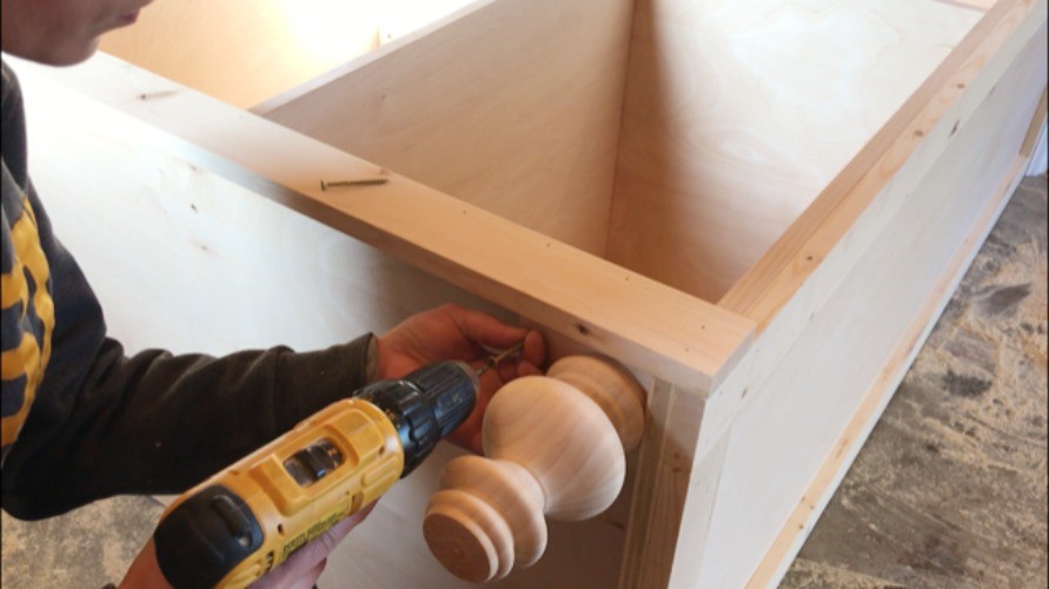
<question>Ignore everything else; how wide is the wooden knob shape at (536, 467), in mm? Digits only.</question>
<answer>86</answer>
<question>Can I get the width of the black drill chuck at (425, 405), in mm? Digits only.</question>
<answer>43</answer>
<question>I'd like to know the distance between the black drill chuck at (425, 405) and the screw at (353, 183). Give it in mm. Digits only.</question>
<answer>181</answer>
